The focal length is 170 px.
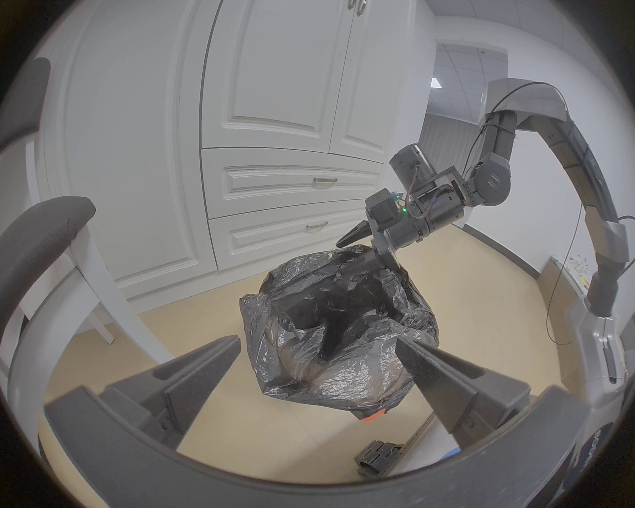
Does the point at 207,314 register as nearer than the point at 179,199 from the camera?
No

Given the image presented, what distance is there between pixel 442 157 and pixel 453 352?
5685 mm

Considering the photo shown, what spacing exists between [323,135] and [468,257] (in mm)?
1412

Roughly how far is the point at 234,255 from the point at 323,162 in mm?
429

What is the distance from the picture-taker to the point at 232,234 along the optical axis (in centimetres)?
48.0

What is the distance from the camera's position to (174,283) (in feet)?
1.41

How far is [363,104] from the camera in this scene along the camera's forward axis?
0.49m

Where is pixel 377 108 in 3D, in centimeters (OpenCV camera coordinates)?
(24.0, -58.6, 53.5)

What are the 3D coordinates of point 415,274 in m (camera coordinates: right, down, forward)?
(0.508, 0.103, 0.809)

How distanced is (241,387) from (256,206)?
0.48 metres

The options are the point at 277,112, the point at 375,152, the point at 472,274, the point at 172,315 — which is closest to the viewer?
the point at 277,112

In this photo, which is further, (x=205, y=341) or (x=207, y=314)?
(x=207, y=314)

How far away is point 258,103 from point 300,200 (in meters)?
0.33

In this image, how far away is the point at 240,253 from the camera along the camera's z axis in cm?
53.4

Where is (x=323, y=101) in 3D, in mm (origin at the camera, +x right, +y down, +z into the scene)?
(18, -465, 411)

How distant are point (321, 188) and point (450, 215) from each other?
1.554ft

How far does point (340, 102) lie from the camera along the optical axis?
445 mm

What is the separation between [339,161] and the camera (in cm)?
58.1

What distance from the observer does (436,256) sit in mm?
1016

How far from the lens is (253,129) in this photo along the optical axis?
35.5 cm

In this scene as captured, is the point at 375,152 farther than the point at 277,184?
Yes

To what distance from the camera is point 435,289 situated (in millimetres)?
728

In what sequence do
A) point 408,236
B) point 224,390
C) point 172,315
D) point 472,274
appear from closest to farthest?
point 408,236
point 224,390
point 172,315
point 472,274
